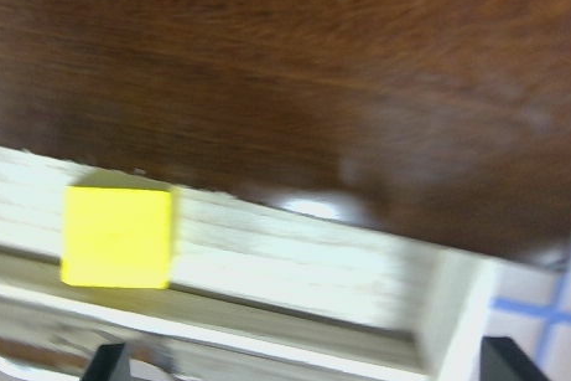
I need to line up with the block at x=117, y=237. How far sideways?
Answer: Left: 87 millimetres.
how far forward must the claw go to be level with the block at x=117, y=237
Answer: 142 millimetres.
